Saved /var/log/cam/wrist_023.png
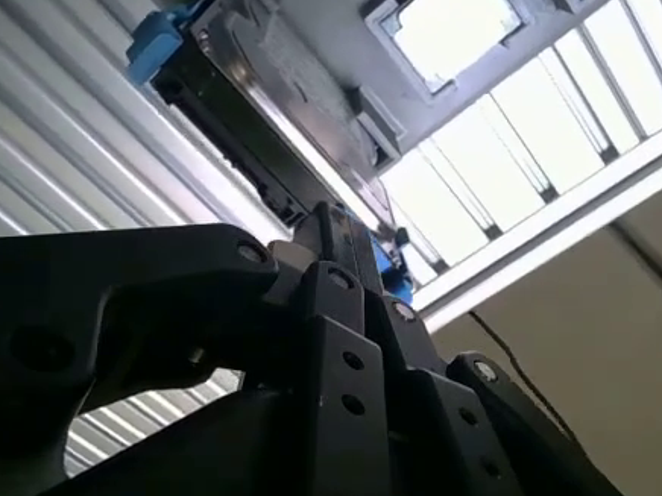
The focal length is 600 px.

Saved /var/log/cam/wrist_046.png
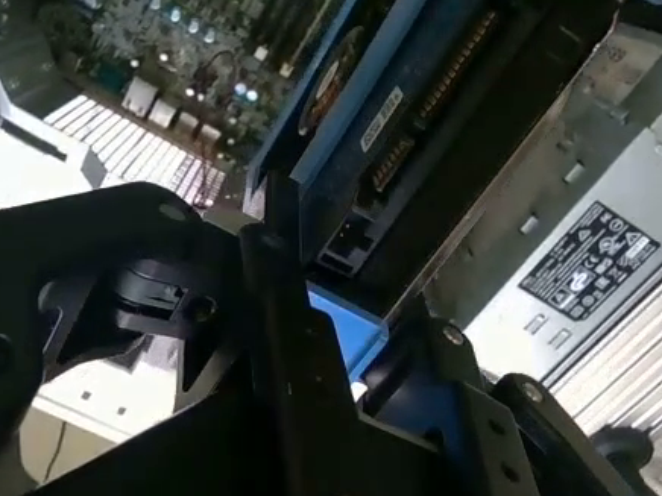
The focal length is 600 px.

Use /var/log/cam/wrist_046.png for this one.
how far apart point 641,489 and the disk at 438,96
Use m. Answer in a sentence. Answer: Going straight from point 641,489 to the disk at 438,96 covers 0.616 meters.
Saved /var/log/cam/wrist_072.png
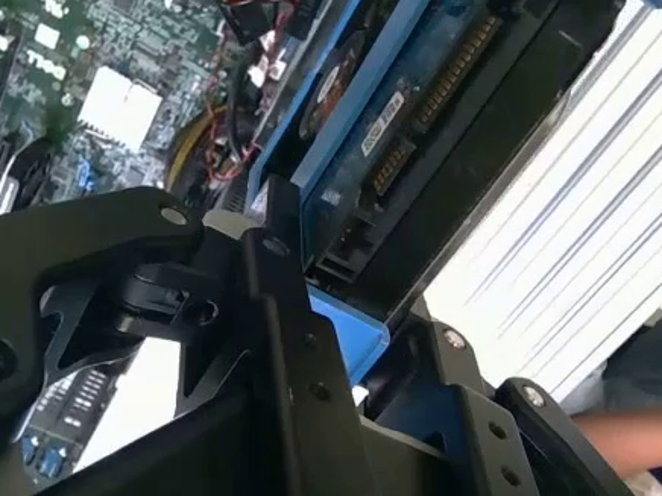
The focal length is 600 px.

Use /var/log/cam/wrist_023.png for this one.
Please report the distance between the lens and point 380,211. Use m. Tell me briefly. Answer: Point 380,211 sits 0.208 meters from the camera.
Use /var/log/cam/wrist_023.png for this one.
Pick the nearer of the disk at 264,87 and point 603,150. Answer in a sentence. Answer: Measured from the camera, the closer of the disk at 264,87 and point 603,150 is the disk at 264,87.
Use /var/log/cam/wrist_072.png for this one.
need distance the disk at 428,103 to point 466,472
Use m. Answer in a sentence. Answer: The distance separating the disk at 428,103 and point 466,472 is roughly 0.067 meters.
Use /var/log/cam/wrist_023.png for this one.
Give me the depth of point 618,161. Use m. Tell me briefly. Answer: Along the camera's viewing axis, point 618,161 is 0.352 meters out.
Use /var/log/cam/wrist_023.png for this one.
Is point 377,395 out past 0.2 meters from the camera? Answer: nope
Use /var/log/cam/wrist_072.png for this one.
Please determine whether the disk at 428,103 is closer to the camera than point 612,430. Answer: yep
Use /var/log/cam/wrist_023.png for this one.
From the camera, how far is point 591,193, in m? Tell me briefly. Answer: Point 591,193 lies at roughly 0.363 meters from the camera.
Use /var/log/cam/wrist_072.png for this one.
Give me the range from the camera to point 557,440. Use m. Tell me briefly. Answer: The camera sees point 557,440 at a depth of 0.105 meters.
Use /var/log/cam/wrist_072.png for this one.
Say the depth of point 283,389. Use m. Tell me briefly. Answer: In camera coordinates, point 283,389 has a depth of 0.078 meters.
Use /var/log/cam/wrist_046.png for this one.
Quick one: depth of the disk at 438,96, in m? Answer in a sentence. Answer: The camera is separated from the disk at 438,96 by 0.120 meters.
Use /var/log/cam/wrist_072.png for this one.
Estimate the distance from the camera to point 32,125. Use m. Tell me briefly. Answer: The z-distance from the camera to point 32,125 is 0.408 meters.
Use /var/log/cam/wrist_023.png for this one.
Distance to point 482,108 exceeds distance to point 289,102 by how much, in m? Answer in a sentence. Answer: Measured from the camera, point 482,108 sits behind point 289,102 by 0.140 meters.
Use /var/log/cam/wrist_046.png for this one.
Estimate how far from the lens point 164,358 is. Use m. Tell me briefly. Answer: Point 164,358 lies at roughly 0.575 meters from the camera.
